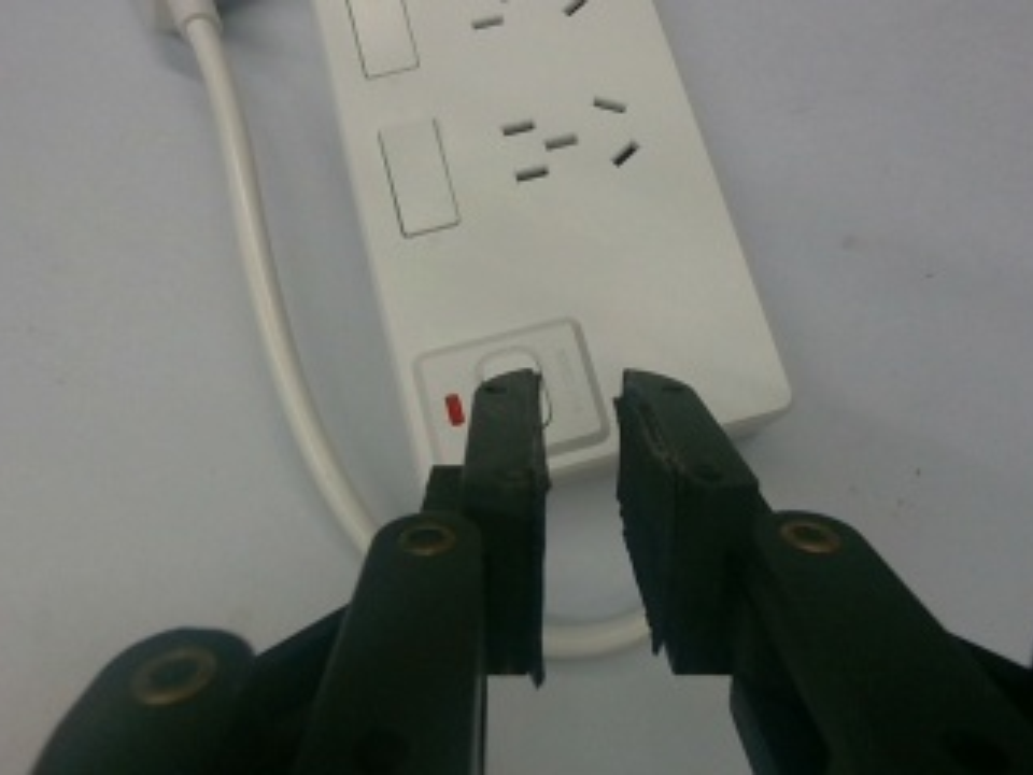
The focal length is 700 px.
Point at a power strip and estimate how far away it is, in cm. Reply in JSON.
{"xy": [547, 211], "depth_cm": 16.3}
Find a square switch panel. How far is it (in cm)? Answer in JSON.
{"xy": [572, 382], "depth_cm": 15.3}
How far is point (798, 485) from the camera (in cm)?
17.3
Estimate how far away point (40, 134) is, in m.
0.20
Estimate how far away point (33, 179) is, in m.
0.19
